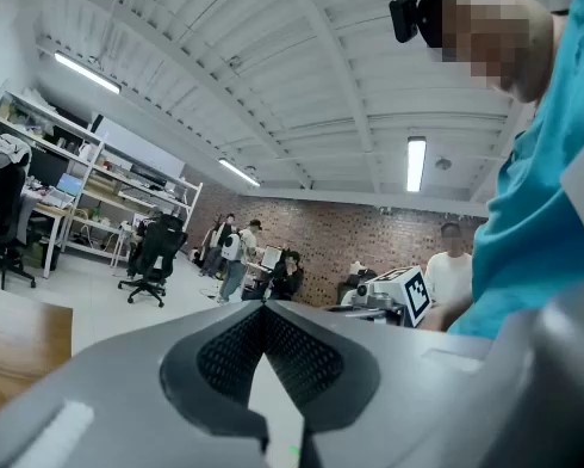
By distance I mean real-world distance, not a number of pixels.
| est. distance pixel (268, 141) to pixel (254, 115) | 0.5 m |
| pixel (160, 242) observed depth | 1.6 m |
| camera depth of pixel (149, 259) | 1.5 m |
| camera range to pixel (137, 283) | 1.5 m |
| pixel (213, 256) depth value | 3.2 m |
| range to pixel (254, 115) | 2.4 m |
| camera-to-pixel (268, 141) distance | 2.8 m |
